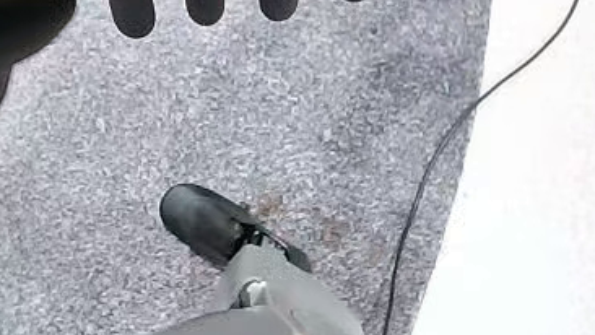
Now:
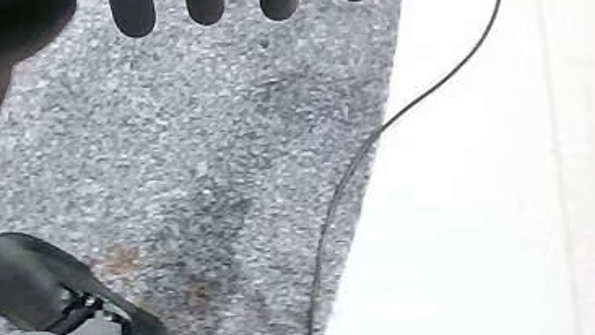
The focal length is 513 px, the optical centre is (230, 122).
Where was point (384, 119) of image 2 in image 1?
[481, 91]
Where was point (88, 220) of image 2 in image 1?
[242, 175]
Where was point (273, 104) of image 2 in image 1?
[384, 81]
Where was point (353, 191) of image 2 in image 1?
[456, 151]
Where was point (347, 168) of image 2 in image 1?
[449, 132]
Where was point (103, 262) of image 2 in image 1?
[255, 207]
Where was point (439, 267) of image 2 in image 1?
[531, 214]
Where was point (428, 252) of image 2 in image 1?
[520, 202]
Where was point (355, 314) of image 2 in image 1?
[459, 251]
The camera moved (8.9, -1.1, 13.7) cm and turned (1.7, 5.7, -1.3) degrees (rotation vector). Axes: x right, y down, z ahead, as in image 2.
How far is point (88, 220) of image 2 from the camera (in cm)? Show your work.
Match in image 1: (242, 175)
Lens distortion: small
Without the rotation = (242, 175) rotated by (-1.7, -5.7, 1.3) degrees = (189, 190)
Parallax in x = 189 − 88 = 101 px
Pixels from centre = 189 − 230 = -41 px
Depth = (focal length × move right − pixels from centre × move ahead) ÷ parallax = (513 × 8.9 − (-41) × 13.7) ÷ 101 = (4565.7 − (-561.7)) ÷ 101 = 5127.4 ÷ 101 = 50.8 cm
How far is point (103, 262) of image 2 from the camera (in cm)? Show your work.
Match in image 1: (255, 207)
Lens distortion: small
Without the rotation = (255, 207) rotated by (-1.7, -5.7, 1.3) degrees = (202, 223)
Parallax in x = 202 − 103 = 99 px
Pixels from centre = 202 − 230 = -28 px
Depth = (focal length × move right − pixels from centre × move ahead) ÷ parallax = (513 × 8.9 − (-28) × 13.7) ÷ 99 = (4565.7 − (-383.6)) ÷ 99 = 4949.3 ÷ 99 = 50.0 cm
